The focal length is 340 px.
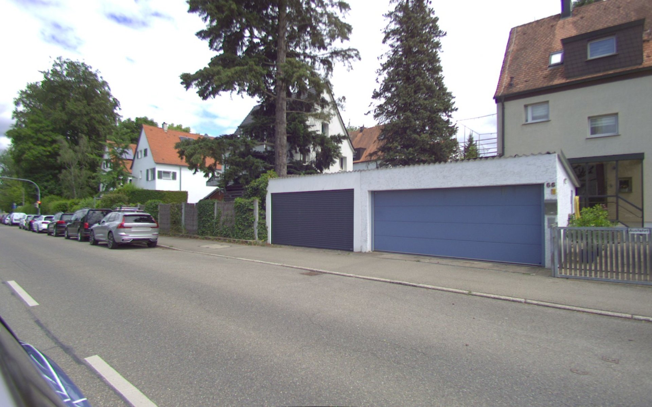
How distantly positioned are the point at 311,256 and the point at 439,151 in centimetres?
1134

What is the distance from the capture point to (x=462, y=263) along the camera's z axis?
33.2ft

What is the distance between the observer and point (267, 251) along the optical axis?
46.3ft

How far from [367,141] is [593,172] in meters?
29.9

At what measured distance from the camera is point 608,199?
1362 cm

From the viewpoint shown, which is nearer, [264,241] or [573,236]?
[573,236]

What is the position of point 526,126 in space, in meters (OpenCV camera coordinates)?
(9.38, -3.38, 15.46)

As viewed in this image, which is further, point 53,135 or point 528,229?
point 53,135

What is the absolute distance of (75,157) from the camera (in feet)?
162

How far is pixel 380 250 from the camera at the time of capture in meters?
12.3

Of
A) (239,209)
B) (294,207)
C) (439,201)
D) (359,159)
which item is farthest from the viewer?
(359,159)

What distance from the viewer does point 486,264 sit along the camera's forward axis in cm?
980

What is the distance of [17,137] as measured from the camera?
57.9m

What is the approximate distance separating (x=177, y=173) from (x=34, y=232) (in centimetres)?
1496

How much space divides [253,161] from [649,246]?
16715 millimetres

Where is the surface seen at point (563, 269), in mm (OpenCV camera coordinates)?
(5481, 1466, 7644)

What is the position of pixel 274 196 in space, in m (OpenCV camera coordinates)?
(-2.17, -0.27, 15.74)

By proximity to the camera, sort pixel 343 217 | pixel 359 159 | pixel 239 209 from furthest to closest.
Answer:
pixel 359 159 > pixel 239 209 > pixel 343 217

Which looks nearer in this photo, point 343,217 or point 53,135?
point 343,217

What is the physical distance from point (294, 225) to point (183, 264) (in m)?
5.01

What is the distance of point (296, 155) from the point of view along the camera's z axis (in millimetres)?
23193

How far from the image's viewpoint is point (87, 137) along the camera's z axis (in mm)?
53471

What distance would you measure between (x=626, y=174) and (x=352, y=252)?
11.1 m
